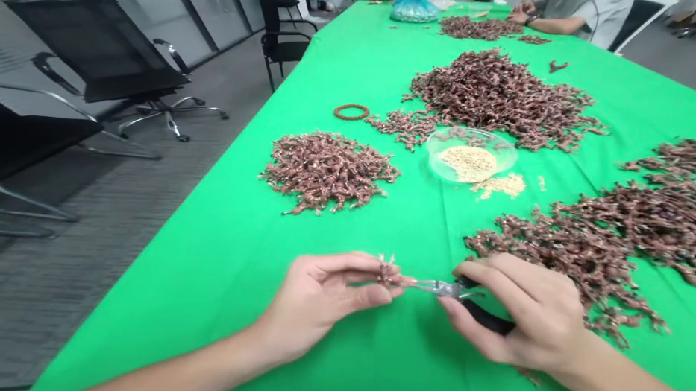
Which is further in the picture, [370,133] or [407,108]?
[407,108]

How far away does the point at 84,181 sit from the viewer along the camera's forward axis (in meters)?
1.620

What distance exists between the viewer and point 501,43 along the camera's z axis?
0.828m

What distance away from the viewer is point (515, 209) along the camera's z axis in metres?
0.339

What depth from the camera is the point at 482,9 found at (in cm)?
110.5

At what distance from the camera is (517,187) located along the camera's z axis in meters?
0.364

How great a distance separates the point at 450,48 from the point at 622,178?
88.4cm

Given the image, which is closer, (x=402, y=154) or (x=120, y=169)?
(x=402, y=154)

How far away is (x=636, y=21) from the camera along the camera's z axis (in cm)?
86.5

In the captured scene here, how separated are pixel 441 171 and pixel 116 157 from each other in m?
2.074

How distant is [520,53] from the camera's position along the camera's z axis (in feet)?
2.485

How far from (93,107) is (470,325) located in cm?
202.1

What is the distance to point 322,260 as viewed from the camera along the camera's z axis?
0.232 m

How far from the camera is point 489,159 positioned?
1.220ft

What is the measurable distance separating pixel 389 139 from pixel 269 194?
0.853ft

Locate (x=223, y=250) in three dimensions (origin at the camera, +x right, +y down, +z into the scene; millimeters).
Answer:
(-151, 86, 329)

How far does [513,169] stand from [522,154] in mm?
66

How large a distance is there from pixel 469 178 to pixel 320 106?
1.371 ft

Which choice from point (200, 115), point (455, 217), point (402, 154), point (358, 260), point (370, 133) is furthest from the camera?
point (200, 115)

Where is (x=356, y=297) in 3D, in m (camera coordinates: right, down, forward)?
(0.008, 0.105, 0.205)

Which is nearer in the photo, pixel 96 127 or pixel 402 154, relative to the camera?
pixel 402 154

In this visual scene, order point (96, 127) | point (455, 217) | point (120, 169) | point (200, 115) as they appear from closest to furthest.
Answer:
point (455, 217) < point (96, 127) < point (120, 169) < point (200, 115)

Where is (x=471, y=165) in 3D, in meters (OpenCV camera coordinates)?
(0.214, -0.068, 0.380)
